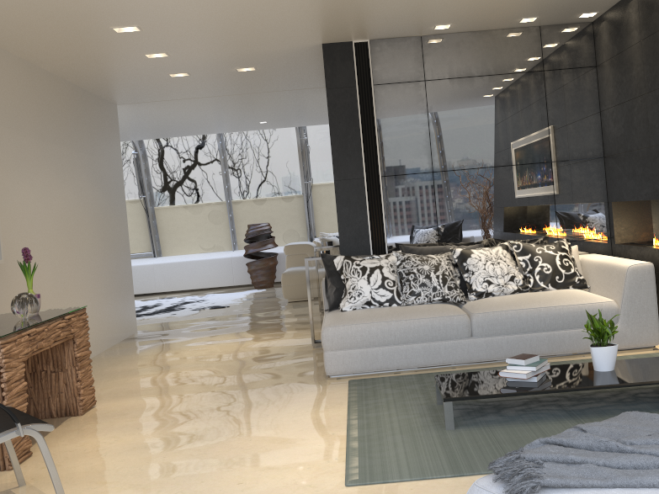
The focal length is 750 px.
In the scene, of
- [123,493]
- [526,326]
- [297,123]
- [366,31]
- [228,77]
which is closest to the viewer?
[123,493]

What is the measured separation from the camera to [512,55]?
7.02m

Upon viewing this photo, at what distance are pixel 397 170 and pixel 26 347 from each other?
3773mm

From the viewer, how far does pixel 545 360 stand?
4468 mm

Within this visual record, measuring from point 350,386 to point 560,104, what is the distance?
3.52 m

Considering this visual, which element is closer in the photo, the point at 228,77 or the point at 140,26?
the point at 140,26

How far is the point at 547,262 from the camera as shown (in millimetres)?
6421

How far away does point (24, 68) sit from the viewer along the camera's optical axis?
6.76m

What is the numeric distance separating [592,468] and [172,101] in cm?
837

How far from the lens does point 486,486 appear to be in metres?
2.25

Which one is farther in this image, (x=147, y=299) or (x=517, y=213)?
(x=147, y=299)

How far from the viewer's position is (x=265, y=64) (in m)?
7.79

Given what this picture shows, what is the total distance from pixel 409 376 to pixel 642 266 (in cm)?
200

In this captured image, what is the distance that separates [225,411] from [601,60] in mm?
4684

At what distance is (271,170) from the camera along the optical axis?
14808mm

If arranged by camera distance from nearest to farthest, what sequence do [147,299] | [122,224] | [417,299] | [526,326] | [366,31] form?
[526,326]
[417,299]
[366,31]
[122,224]
[147,299]

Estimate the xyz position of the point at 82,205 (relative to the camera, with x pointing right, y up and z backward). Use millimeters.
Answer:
(-2608, 438, -7971)

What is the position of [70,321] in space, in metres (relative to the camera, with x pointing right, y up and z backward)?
(-1.80, -0.52, -5.29)

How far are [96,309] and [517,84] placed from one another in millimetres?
4978

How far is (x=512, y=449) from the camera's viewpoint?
12.3 ft

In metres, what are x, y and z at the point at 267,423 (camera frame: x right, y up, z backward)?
(-0.39, -1.10, -4.73)

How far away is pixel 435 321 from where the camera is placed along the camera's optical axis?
5.75m

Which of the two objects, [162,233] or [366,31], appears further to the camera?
[162,233]
